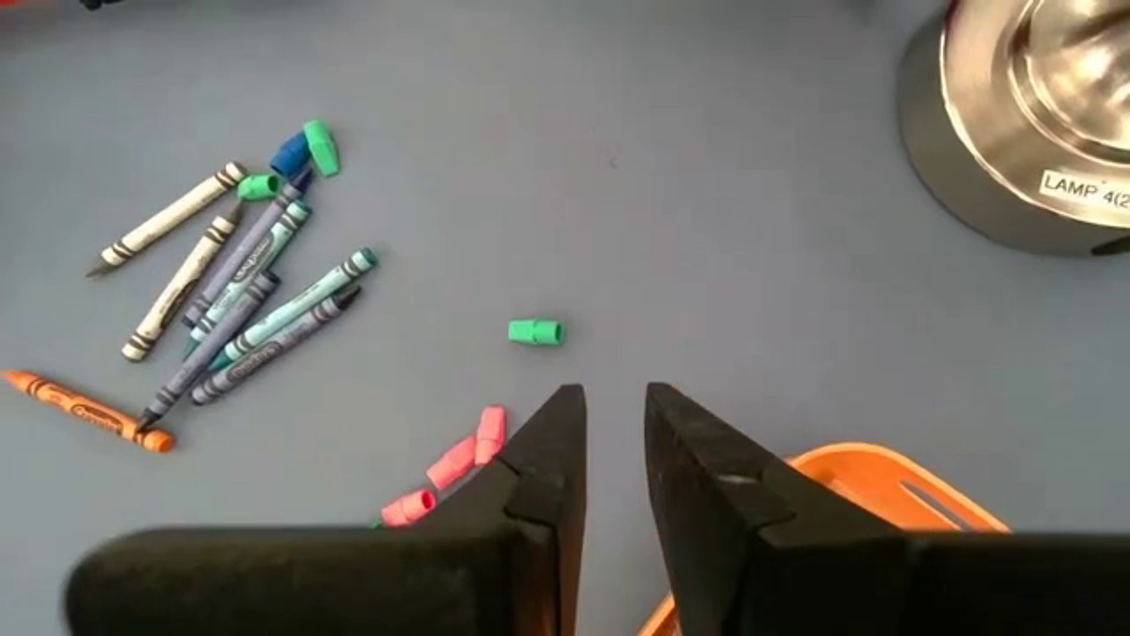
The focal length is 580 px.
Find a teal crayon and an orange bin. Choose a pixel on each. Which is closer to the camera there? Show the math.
Teal crayon: at (359, 264), depth ≈ 25.7 cm
Orange bin: at (873, 476), depth ≈ 19.5 cm
Compare the depths: 19.5 < 25.7
Closer: orange bin
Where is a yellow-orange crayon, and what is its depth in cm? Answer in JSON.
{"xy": [154, 440], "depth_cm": 25.5}
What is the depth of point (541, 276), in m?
0.254
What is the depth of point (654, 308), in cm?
24.6
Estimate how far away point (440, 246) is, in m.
0.261
